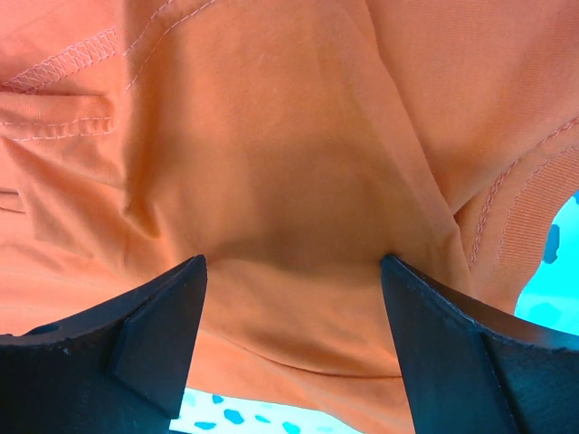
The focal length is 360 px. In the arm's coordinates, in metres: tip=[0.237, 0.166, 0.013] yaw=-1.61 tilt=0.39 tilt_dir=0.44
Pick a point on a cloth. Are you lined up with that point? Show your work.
Cloth: pixel (298, 140)
Where the gripper would land: (293, 265)
Gap right in the image ≈ 0.002 m
Gap up in the image ≈ 0.054 m
Image right, in the arm's axes = (cos(yaw), sin(yaw)) = (cos(-1.61), sin(-1.61)) = (-0.039, -0.999)
Image up, in the arm's axes = (-sin(yaw), cos(yaw)) = (0.999, -0.039)
Move = gap right × image right + gap up × image up = 0.002 × (-0.039, -0.999) + 0.054 × (0.999, -0.039) = (0.054, -0.004) m
Target = tip + move = (0.237, 0.166) + (0.054, -0.004) = (0.291, 0.162) m
Length of the move = √(0.054² + (-0.004)²) = 0.054 m
Lined up (within 0.02 m)? 0.054 ≥ 0.02, so no
